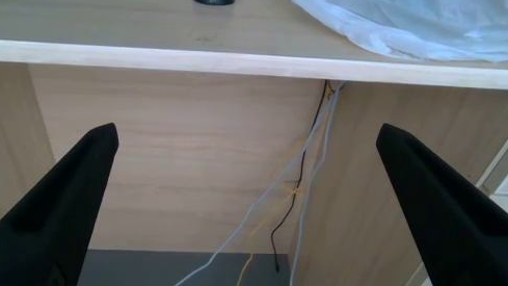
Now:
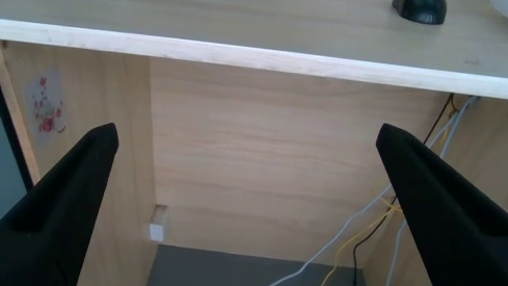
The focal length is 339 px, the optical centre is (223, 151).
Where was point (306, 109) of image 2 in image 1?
[194, 101]
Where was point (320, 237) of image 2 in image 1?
[239, 227]
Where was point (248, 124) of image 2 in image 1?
[141, 119]
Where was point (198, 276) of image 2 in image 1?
[122, 275]
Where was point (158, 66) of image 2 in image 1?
[36, 66]
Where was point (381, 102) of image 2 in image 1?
[265, 89]
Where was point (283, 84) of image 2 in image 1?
[165, 77]
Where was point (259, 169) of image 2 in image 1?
[162, 163]
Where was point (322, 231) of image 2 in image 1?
[240, 221]
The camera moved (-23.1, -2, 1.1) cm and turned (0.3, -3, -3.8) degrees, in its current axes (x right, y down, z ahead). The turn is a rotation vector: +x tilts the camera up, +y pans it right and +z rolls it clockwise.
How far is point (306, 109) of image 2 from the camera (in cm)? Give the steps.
In image 1: (194, 101)
Lens distortion: small
With the camera's turn undone = (194, 101) rotated by (-0.3, 3, 3.8) degrees = (215, 102)
Parallax in x = 215 - 306 = -91 px
Pixels from centre = 215 - 223 = -8 px
Depth = (focal length · move right - pixels from centre · move ahead) / parallax = (339 · (-23.1) - (-8) · 1.1) / (-91) = (-7830.9 - (-8.8)) / (-91) = -7822.1 / (-91) = 86.0 cm
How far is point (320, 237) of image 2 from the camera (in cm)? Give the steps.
In image 1: (239, 227)
Lens distortion: small
With the camera's turn undone = (239, 227) rotated by (-0.3, 3, 3.8) degrees = (252, 231)
Parallax in x = 252 - 320 = -68 px
Pixels from centre = 252 - 223 = 29 px
Depth = (focal length · move right - pixels from centre · move ahead) / parallax = (339 · (-23.1) - 29 · 1.1) / (-68) = (-7830.9 - 31.9) / (-68) = -7862.8 / (-68) = 115.6 cm
